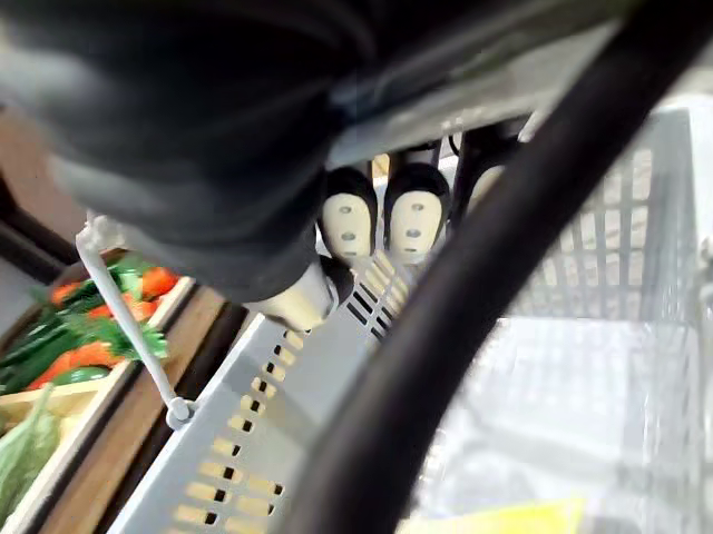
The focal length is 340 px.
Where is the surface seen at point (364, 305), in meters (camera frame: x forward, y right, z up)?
(0.329, 0.017, -0.025)

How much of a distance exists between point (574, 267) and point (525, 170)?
27.3 centimetres

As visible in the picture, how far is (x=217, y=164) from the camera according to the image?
0.176 feet

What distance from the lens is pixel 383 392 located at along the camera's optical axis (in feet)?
0.14

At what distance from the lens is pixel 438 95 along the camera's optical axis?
62 millimetres

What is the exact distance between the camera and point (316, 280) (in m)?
0.10

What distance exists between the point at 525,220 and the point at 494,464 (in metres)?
0.30

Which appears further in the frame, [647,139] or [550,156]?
[647,139]

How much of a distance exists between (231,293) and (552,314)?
321 millimetres

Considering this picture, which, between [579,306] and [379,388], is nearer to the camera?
[379,388]

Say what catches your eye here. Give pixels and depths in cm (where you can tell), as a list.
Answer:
- cabbage [502,518]
- black handle [469,299]: 4.2 cm

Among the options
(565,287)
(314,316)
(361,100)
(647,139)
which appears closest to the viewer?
(361,100)

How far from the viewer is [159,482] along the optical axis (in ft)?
0.62

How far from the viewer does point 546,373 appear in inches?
11.53

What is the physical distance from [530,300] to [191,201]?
330 millimetres

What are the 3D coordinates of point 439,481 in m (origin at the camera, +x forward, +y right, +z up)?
(0.283, 0.077, -0.169)

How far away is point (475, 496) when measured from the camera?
0.27m

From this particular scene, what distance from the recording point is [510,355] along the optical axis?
0.32 meters
